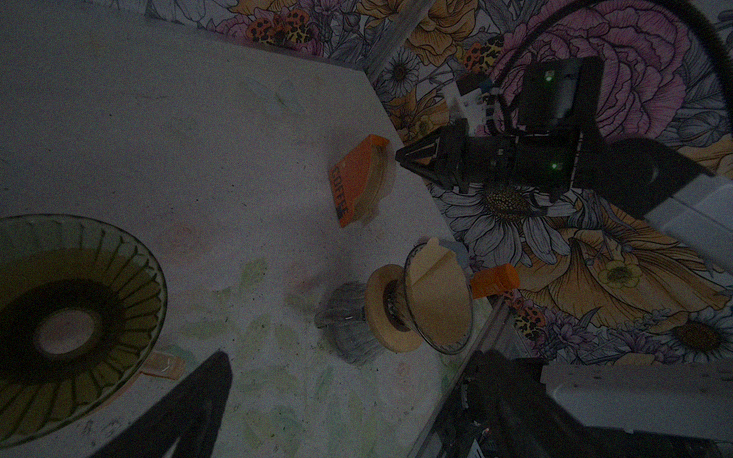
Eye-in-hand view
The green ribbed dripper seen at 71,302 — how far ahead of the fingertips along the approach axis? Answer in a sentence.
Along the gripper's pointing direction, the green ribbed dripper seen at 71,302 lies ahead of the fingertips by 7.3cm.

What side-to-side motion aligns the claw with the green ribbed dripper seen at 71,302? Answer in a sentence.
The horizontal offset in the image from the tool tip to the green ribbed dripper seen at 71,302 is 19.1cm to the left.

